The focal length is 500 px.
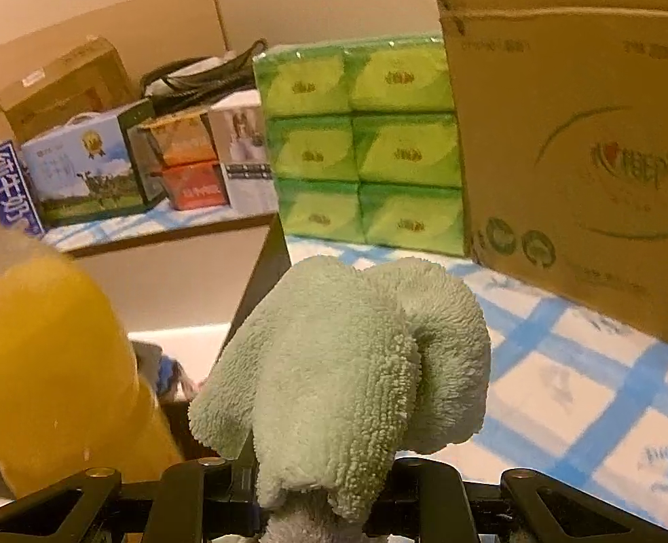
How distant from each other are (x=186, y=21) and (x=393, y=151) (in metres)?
1.555

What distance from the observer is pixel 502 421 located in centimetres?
34.9

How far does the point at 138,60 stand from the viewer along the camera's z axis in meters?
1.655

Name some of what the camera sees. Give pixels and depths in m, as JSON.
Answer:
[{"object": "orange juice bottle", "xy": [32, 351], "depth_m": 0.156}, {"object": "blue-checked tablecloth", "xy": [616, 392], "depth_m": 0.342}, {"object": "large cardboard carton", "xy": [650, 120], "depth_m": 0.309}, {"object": "bunched pale green towel", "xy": [345, 365], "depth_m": 0.093}]

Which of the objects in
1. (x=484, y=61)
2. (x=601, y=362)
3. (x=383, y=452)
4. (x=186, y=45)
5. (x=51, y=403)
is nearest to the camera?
(x=383, y=452)

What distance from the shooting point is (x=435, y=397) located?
10.8cm

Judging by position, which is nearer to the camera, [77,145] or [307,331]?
[307,331]

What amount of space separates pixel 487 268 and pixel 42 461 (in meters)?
0.481

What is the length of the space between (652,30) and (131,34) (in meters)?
1.779

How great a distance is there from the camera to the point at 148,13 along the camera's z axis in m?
1.620

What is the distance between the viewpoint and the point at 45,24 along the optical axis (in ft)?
4.698

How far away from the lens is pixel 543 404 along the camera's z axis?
353mm

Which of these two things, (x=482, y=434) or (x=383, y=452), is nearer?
(x=383, y=452)

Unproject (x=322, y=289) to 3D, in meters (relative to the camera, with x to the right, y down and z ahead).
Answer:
(-0.002, 0.004, 0.110)

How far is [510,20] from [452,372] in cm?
37.6

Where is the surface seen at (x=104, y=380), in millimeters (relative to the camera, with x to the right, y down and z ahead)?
(-88, 41, 178)

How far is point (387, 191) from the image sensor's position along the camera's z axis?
0.585m

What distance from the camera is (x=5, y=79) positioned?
1.370 meters
